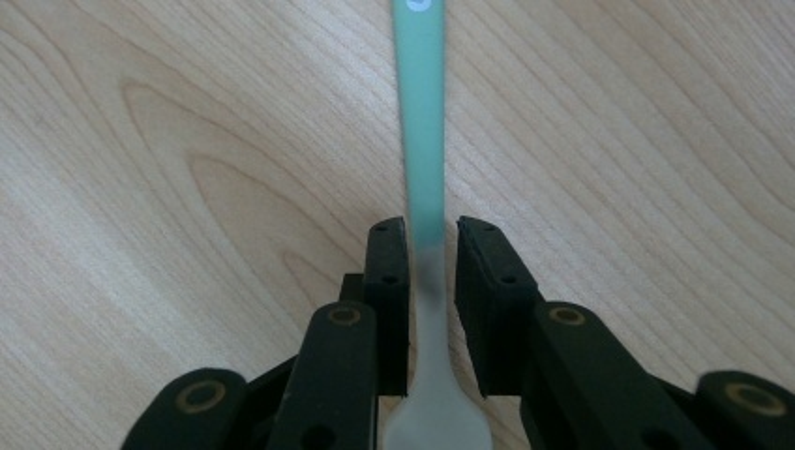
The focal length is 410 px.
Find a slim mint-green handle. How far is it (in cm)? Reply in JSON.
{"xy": [426, 177], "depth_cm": 11.4}
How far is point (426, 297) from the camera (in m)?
0.107
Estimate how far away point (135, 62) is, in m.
0.118
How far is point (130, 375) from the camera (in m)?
0.122
